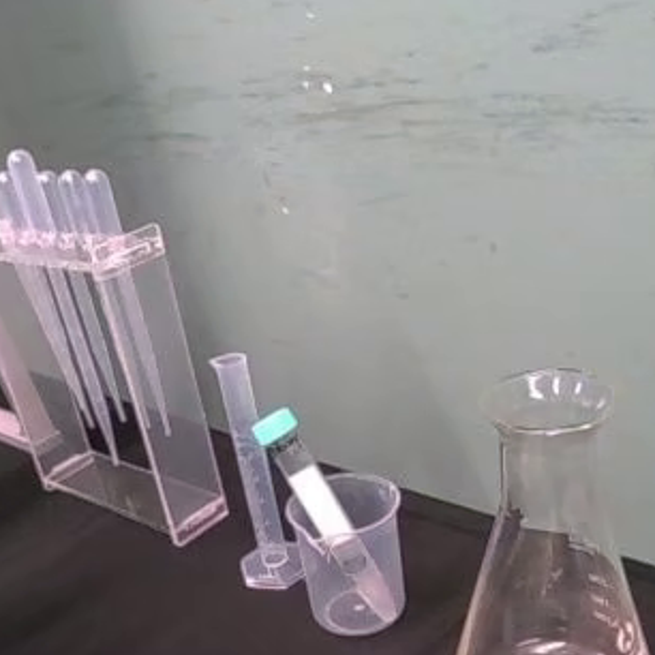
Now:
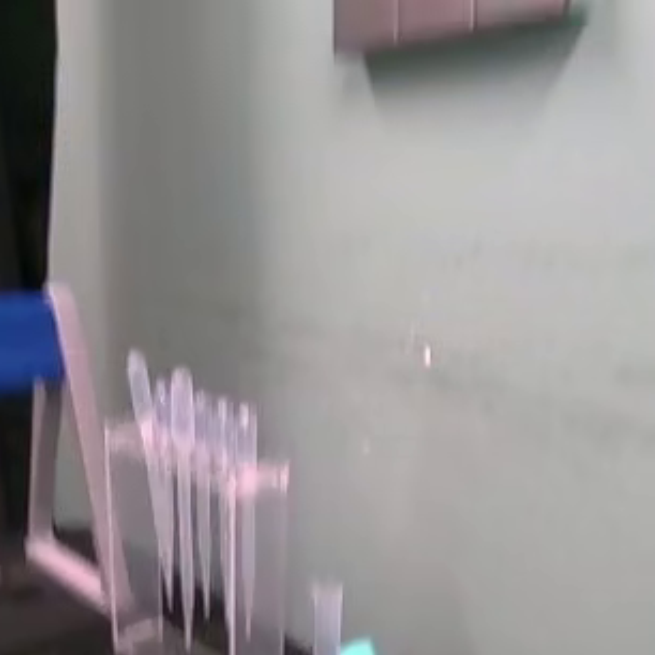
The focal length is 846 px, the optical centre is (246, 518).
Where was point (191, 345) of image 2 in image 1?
[78, 145]
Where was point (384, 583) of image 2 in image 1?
[337, 360]
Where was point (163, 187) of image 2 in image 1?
out of view
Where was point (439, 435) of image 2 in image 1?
[359, 177]
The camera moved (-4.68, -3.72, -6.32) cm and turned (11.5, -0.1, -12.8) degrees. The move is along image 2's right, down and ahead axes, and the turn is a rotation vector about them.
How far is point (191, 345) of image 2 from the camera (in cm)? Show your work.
Same point in image 1: (78, 145)
Lens distortion: small
With the camera's turn undone = (78, 145) rotated by (-11.5, 0.1, 12.8) degrees = (154, 307)
Shift in y = 307 - 345 = -38 px
Pixels from centre = 307 - 518 = -211 px
Depth = (focal length × move down - pixels from centre × move ahead) / shift = (846 × (-3.72) - (-211) × (-6.32)) / (-38) = (-3147.12 - 1333.52) / (-38) = -4480.64 / (-38) = 117.9 cm
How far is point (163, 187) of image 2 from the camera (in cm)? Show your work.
Same point in image 1: out of view, so can't triangulate
Depth by eye ≈ 118.0 cm
